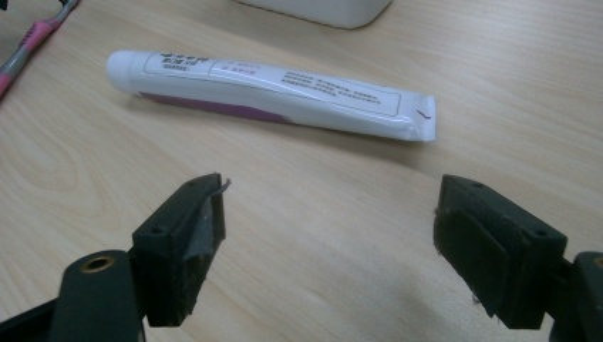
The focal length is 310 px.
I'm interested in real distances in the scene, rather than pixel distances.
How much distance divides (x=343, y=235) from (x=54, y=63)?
27.5 cm

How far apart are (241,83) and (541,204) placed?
0.516 feet

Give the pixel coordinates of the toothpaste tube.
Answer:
(278, 89)

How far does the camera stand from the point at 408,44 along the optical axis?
0.211m

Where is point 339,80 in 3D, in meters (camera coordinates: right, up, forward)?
(0.021, 0.049, 0.167)

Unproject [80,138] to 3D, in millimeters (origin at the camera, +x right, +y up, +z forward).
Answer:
(-143, 21, 199)

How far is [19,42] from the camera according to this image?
28.1 centimetres

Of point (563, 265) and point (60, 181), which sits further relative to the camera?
point (60, 181)

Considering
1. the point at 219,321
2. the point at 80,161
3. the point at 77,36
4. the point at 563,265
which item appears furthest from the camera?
the point at 77,36

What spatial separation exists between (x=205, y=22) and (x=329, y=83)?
0.157 metres

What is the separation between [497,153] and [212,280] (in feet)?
0.496

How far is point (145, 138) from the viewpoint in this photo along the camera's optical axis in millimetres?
192

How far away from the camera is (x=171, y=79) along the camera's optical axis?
18.1 centimetres

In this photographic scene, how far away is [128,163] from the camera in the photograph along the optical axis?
0.182m

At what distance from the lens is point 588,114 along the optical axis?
162mm

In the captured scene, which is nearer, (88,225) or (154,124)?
(88,225)

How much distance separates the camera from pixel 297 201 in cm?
15.4

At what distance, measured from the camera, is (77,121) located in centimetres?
20.9
